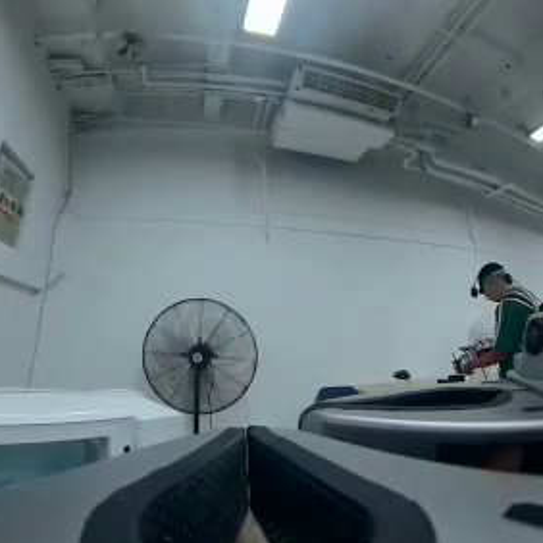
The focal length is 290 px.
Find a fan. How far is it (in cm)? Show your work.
Position in the image: (199, 355)
Endpoints: (158, 315), (240, 396)
Apparent size = √((240 - 158)² + (396 - 315)²) = 115 px
Real size ≈ 77.5 cm
Distance from the camera = focal length · real size / apparent size = 290 · 77.5 / 115 = 195.4 cm
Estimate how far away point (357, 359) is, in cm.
230.2
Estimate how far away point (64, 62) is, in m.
1.60
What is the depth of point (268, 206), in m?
2.46
